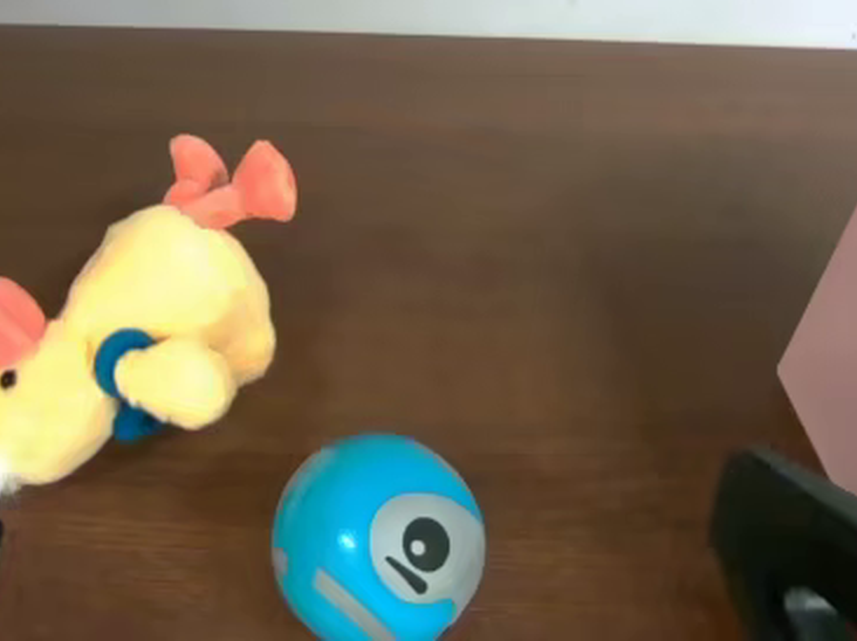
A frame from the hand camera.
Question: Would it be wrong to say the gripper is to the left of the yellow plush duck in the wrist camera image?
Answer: yes

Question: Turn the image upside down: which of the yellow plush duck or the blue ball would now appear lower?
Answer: the yellow plush duck

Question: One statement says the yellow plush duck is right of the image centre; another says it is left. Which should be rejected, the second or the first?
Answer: the first

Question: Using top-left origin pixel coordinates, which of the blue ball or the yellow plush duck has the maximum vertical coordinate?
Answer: the blue ball

